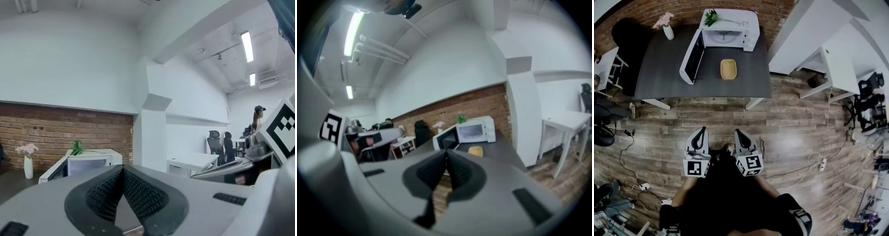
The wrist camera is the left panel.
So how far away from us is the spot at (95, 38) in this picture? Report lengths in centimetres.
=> The camera is 99.2 centimetres from the spot at (95, 38).
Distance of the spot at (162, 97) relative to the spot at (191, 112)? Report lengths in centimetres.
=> Estimated: 111.0 centimetres.
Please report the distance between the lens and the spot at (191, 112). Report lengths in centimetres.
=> About 206.7 centimetres.
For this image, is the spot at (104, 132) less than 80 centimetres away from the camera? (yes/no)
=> no
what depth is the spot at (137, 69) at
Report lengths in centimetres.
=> Maybe 129.9 centimetres.
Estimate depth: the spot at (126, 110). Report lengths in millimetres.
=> Estimated at 1135 millimetres.
